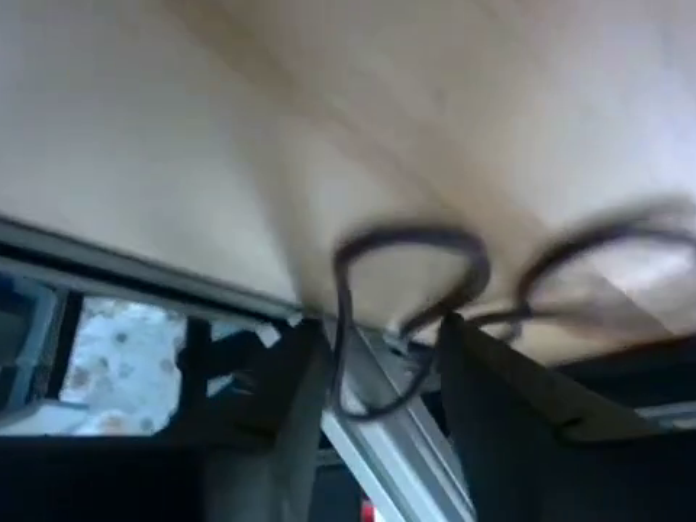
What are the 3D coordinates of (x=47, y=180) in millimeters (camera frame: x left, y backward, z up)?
(40, -62, 11)

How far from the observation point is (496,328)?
0.124 meters

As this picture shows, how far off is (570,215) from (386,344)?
0.197 ft

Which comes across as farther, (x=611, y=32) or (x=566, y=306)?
(x=566, y=306)

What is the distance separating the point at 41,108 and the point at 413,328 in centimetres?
9.3

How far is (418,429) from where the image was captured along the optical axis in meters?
0.127

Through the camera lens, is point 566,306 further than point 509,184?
Yes

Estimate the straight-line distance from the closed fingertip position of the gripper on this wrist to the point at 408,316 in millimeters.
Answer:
8

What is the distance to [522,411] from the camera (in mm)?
68

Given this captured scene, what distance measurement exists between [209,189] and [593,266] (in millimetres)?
74

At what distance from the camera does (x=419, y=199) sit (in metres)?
0.068

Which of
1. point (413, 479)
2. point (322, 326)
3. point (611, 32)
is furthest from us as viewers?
point (413, 479)

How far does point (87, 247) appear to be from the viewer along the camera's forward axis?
79 mm

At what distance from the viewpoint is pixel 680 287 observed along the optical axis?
0.349 feet

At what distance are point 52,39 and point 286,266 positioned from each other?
5.2 centimetres

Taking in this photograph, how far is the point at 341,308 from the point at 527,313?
0.161 ft

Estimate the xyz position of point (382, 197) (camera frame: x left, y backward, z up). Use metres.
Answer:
(-0.005, -0.068, 0.009)

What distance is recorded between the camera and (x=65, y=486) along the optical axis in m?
0.034

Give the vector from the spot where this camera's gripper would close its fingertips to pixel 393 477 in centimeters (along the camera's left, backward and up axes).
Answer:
(-0.2, -1.2, -3.8)

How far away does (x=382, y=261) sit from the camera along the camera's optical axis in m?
0.086

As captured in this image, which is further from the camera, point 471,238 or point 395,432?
point 395,432

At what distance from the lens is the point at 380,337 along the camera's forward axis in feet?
0.394

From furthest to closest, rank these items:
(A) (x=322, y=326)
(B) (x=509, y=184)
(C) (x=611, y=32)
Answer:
1. (A) (x=322, y=326)
2. (B) (x=509, y=184)
3. (C) (x=611, y=32)

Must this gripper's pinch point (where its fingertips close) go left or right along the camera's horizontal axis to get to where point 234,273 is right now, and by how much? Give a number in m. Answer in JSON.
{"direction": "left", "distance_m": 0.031}

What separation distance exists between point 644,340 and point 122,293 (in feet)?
0.491

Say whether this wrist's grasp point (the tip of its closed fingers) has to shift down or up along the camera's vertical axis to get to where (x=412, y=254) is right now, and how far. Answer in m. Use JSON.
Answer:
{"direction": "up", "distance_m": 0.019}

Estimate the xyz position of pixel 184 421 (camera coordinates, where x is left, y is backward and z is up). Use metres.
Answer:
(0.021, -0.061, -0.021)
